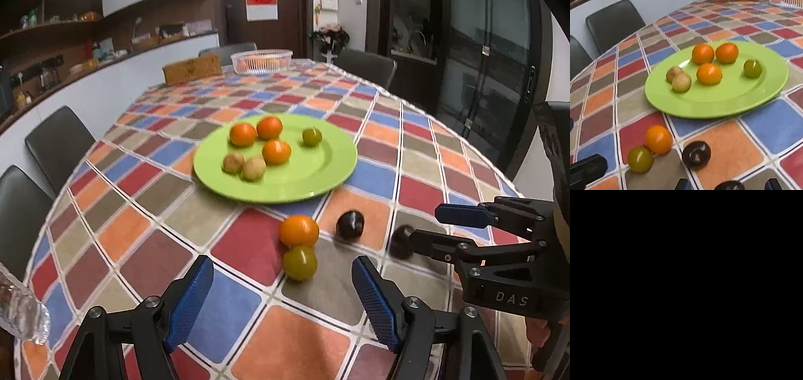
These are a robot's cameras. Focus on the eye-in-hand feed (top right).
> Need to know if point (727, 38) is further from the camera than point (733, 154). True or false?
true
> Work out how far point (608, 43) is from the camera's viewpoint. Tell me briefly.
About 105.3cm from the camera.
> Checking: how far is point (619, 137) from my camera right now? Tell me briefly.
25.3cm, roughly.
> distance from camera to point (773, 145)? Answer in a sentence.
The camera is 18.1cm from point (773, 145).
